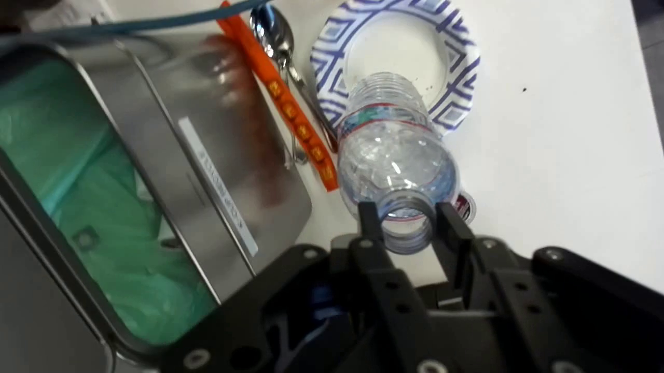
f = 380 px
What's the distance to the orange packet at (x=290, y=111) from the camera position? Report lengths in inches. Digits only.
15.8
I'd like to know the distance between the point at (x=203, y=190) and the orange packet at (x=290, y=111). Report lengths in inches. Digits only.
6.3
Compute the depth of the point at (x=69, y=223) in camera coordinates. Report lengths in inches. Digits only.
11.5
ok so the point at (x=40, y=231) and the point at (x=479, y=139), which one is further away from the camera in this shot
point at (x=479, y=139)
